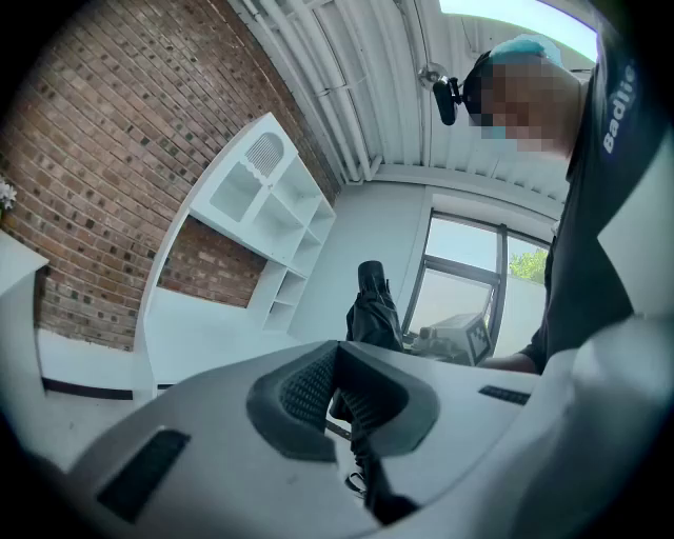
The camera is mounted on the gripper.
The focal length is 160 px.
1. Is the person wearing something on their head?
Yes, a strap with a camera-like device.
2. How far is pixel (292, 267) away from the umbrella at (372, 311)? [feet] Reply in plain English.
The straight-line distance between pixel (292, 267) and the umbrella at (372, 311) is 3.5 feet.
3. Depth to pixel (277, 305), please. [feet] Reply in plain English.
The estimated depth of pixel (277, 305) from the camera is 4.3 feet.
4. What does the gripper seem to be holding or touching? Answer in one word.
Umbrella
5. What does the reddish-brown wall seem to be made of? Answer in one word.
Brick
6. which is nearer, pixel (243, 171) or the umbrella at (372, 311)
Reply in plain English.
Comparing pixel (243, 171) and the umbrella at (372, 311), the smaller distance from the camera belongs to the umbrella at (372, 311).
7. Pixel (303, 136) or pixel (427, 205), which one's closer? Reply in plain English.
Comparing pixel (427, 205) with pixel (303, 136), the nearer to the camera is pixel (303, 136).
